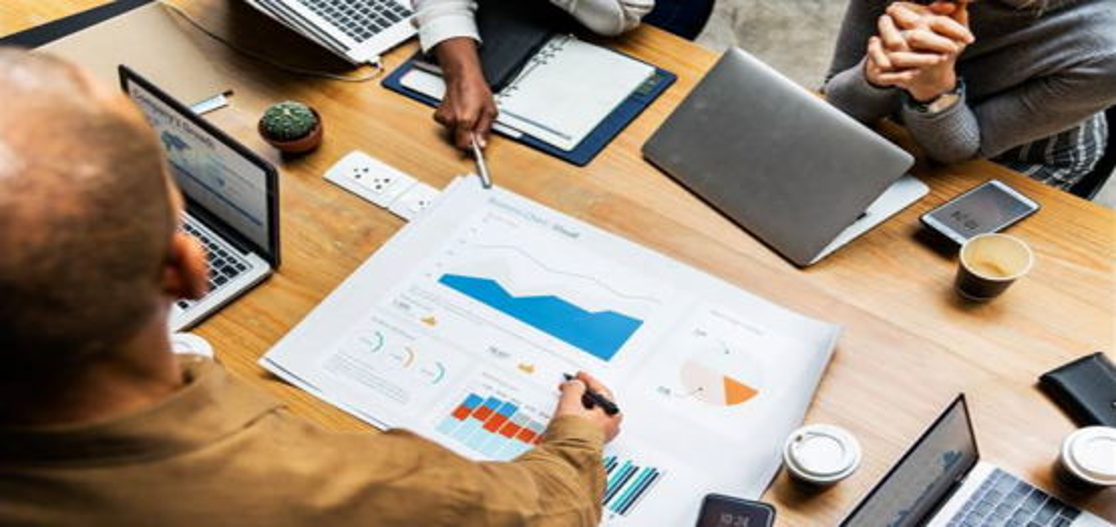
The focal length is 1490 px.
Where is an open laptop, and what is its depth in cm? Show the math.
Pixel: (781, 159)
Edges: (674, 111), (897, 212)
Span in pixels = sqrt((897 - 674)^2 + (212 - 111)^2) = 245 px
Real span: about 27.6 cm
Distance from the camera = focal length * real span / span in pixels = 1490 * 27.6 / 245 = 167.9 cm
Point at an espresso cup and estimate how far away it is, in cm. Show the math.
Pixel: (992, 266)
Edges: (958, 288), (1026, 244)
Span in pixels = sqrt((1026 - 958)^2 + (288 - 244)^2) = 81 px
Real span: about 8.8 cm
Distance from the camera = focal length * real span / span in pixels = 1490 * 8.8 / 81 = 161.9 cm
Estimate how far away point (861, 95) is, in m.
1.797
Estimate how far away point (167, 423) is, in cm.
115.2
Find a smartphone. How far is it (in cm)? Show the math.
Pixel: (980, 212)
Edges: (923, 224), (1032, 200)
Span in pixels = sqrt((1032 - 923)^2 + (224 - 200)^2) = 112 px
Real span: about 12.6 cm
Distance from the camera = focal length * real span / span in pixels = 1490 * 12.6 / 112 = 167.6 cm
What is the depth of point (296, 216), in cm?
172.5
